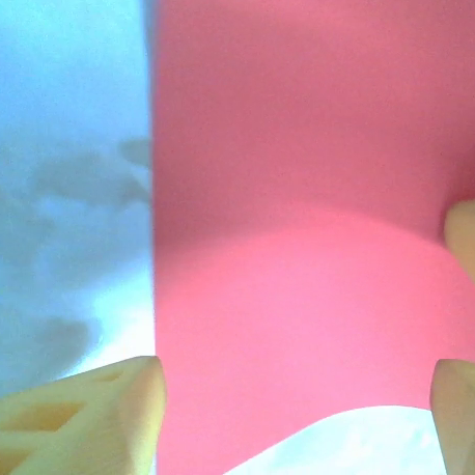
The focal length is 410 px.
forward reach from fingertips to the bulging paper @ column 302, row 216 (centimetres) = 5.9
